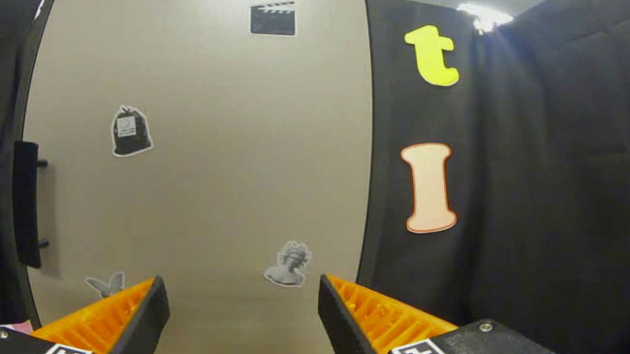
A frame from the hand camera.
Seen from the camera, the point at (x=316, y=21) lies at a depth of 27 cm.
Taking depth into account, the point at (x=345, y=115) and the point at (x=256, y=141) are 8 cm apart.
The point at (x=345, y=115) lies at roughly 27 cm from the camera.
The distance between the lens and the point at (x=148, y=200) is 25 cm.
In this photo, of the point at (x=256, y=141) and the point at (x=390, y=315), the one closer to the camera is the point at (x=390, y=315).
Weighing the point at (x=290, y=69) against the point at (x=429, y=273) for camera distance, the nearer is the point at (x=290, y=69).
